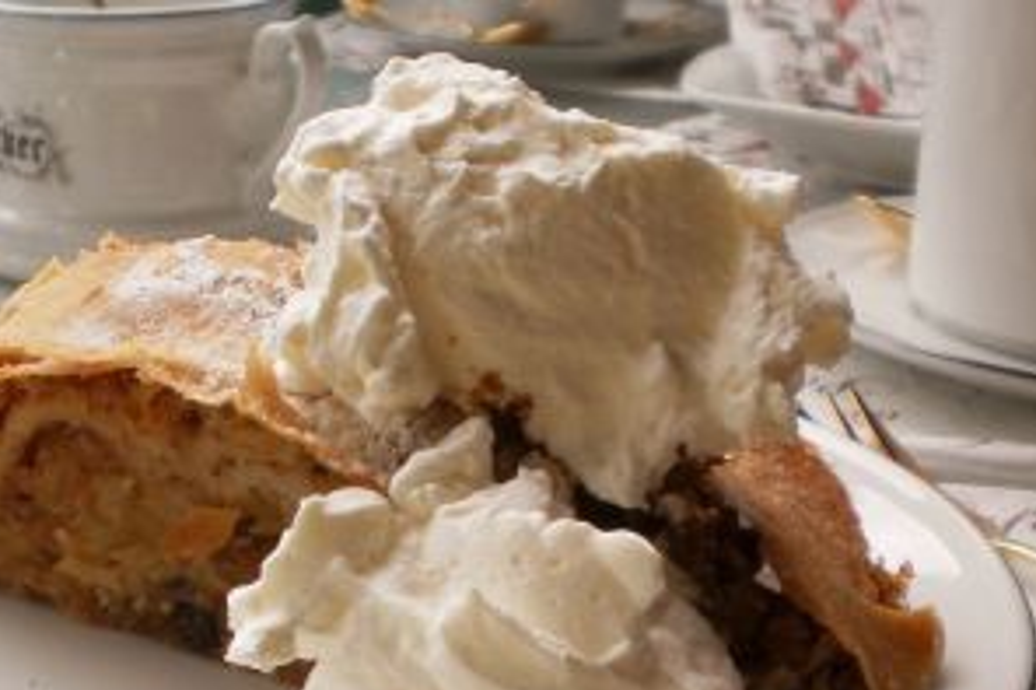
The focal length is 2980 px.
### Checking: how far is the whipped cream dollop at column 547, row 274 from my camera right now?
46.0 centimeters.

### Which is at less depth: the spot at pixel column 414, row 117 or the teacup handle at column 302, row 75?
The spot at pixel column 414, row 117.

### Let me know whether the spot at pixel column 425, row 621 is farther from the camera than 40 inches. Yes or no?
No.

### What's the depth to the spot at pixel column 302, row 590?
43.9 centimeters.

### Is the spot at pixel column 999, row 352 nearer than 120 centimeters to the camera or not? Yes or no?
Yes.

